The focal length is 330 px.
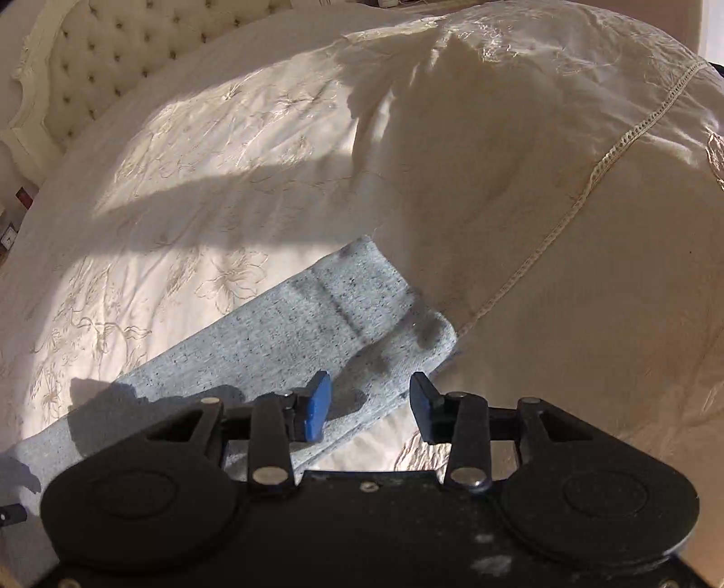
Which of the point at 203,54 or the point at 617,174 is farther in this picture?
the point at 203,54

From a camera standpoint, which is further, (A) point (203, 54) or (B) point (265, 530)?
(A) point (203, 54)

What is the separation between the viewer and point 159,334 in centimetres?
29.4

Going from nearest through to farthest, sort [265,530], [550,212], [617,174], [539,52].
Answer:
[265,530]
[617,174]
[550,212]
[539,52]

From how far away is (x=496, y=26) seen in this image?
26.8cm

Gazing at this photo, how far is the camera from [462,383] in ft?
0.66

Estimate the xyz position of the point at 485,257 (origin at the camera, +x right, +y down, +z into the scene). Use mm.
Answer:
(81, -26, 227)

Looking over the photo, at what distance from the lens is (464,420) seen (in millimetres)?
78

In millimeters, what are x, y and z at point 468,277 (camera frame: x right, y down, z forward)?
(69, -12, 232)

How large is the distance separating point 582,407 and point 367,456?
13.3cm

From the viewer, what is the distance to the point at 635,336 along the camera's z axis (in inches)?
5.35

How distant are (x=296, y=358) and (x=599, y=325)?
0.683ft

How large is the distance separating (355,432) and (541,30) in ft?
1.33

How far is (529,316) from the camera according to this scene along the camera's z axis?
0.625ft

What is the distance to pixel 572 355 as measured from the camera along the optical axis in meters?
0.16

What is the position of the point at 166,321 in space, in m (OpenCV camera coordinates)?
(-0.212, 0.029, 0.301)

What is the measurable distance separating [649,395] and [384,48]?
0.64 meters

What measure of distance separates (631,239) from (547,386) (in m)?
0.10

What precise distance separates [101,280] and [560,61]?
60.5cm

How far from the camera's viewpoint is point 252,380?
247 mm

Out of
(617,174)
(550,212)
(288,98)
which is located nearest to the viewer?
(617,174)

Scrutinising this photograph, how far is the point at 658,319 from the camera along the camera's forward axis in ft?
0.41

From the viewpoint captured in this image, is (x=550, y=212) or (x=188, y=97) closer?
(x=550, y=212)
